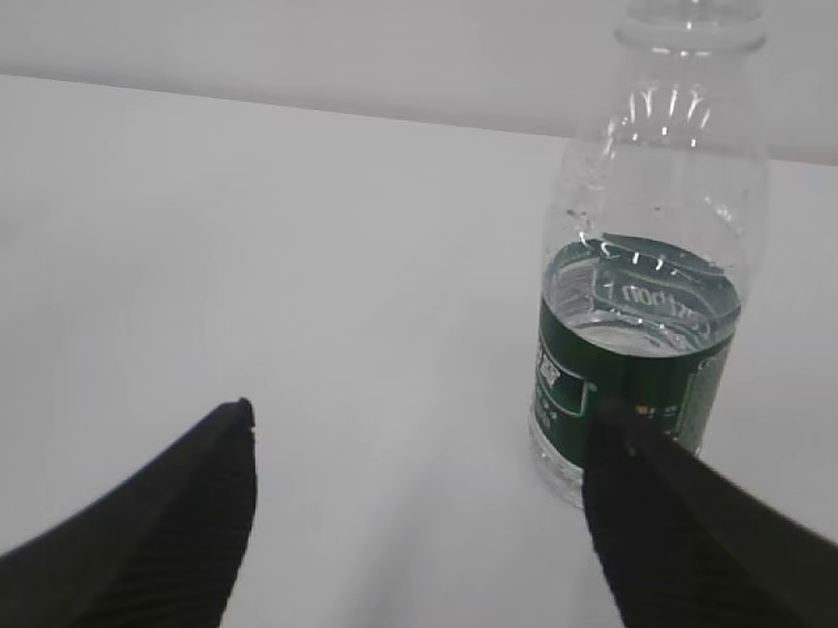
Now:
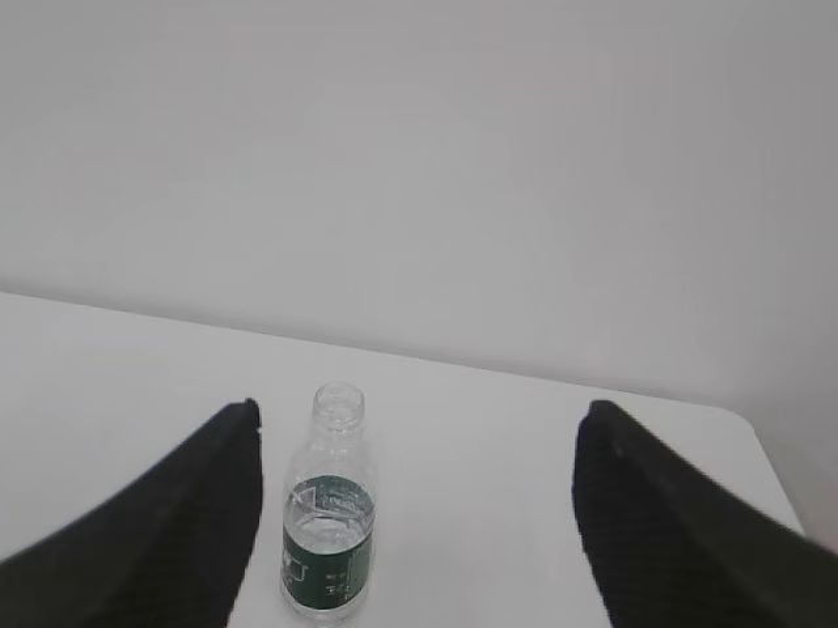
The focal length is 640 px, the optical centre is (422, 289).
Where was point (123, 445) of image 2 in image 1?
[303, 242]
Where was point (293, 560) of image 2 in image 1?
[565, 373]
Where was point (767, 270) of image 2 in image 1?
out of view
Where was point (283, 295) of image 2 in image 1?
[518, 69]
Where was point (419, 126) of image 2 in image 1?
out of view
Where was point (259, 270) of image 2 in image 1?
[485, 30]
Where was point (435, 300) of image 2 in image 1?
[768, 49]
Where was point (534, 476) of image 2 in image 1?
out of view
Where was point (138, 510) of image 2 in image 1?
on the gripper
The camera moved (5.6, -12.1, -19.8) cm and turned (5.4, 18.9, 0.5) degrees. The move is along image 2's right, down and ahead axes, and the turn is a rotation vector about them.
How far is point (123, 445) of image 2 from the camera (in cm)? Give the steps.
Same point in image 1: (303, 242)
Lens distortion: small
With the camera's turn undone = (303, 242) rotated by (-5.4, -18.9, -0.5) degrees = (61, 303)
Shift in y = 303 - 445 = -142 px
Pixels from centre = 303 - 289 = 14 px
Depth = (focal length * move down - pixels from centre * move ahead) / shift = (640 * (-12.1) - 14 * (-19.8)) / (-142) = (-7744 - (-277.2)) / (-142) = -7466.8 / (-142) = 52.6 cm
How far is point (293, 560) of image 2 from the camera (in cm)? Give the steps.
Same point in image 1: (565, 373)
Lens distortion: small
With the camera's turn undone = (565, 373) rotated by (-5.4, -18.9, -0.5) degrees = (353, 433)
Shift in y = 433 - 560 = -127 px
Pixels from centre = 433 - 289 = 144 px
Depth = (focal length * move down - pixels from centre * move ahead) / shift = (640 * (-12.1) - 144 * (-19.8)) / (-127) = (-7744 - (-2851.2)) / (-127) = -4892.8 / (-127) = 38.5 cm
